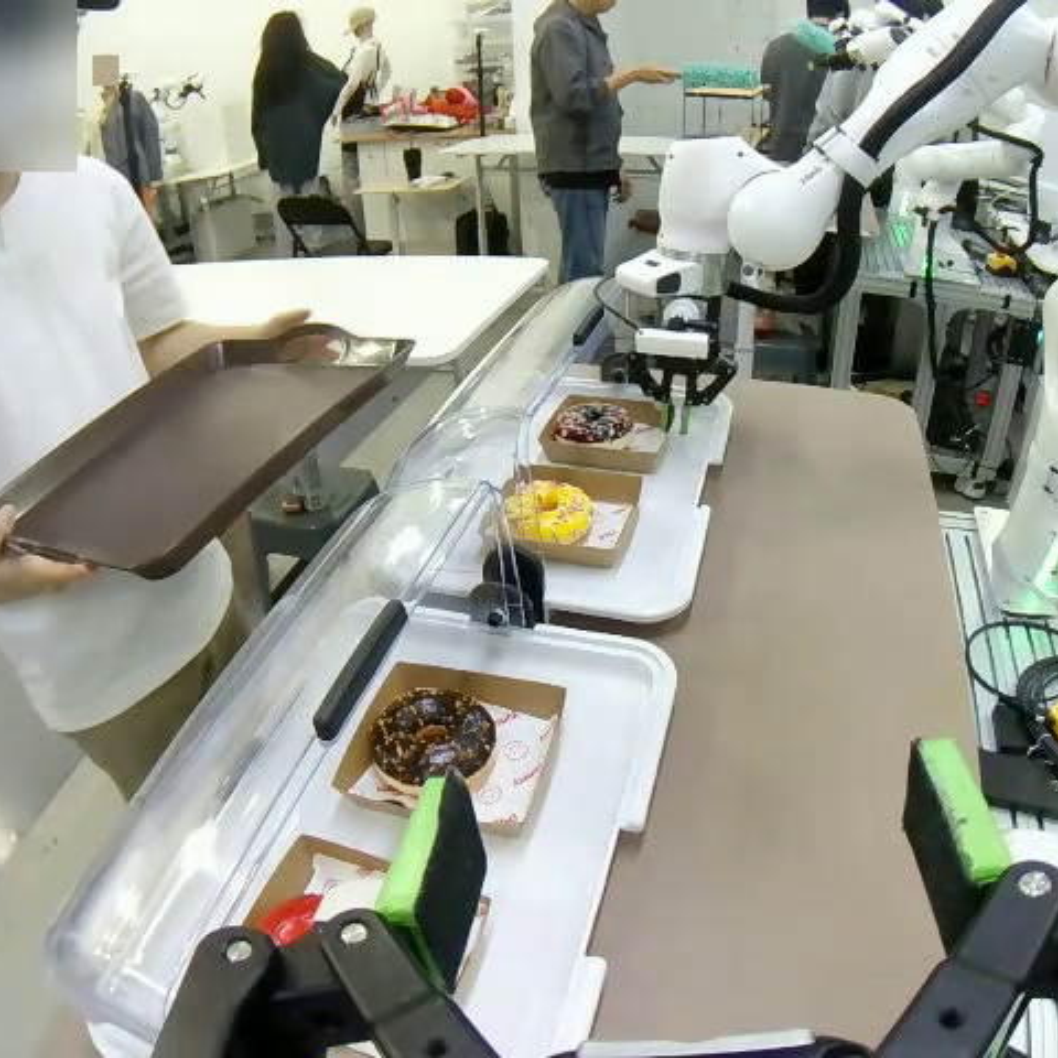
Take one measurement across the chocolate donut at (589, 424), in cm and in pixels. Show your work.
True size ~ 9.1 cm
Edges: (556, 423), (631, 423)
Apparent size = 631 - 556 = 75 px
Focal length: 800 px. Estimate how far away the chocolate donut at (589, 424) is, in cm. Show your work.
Depth = focal length * true size / apparent size = 800 * 9.1 / 75 = 97.1 cm
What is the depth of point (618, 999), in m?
0.429
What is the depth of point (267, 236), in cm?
473.4
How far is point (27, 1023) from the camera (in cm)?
102.2
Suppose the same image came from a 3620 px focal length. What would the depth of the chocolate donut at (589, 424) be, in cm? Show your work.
Depth = focal length * true size / apparent size = 3620 * 9.1 / 75 = 439.2 cm
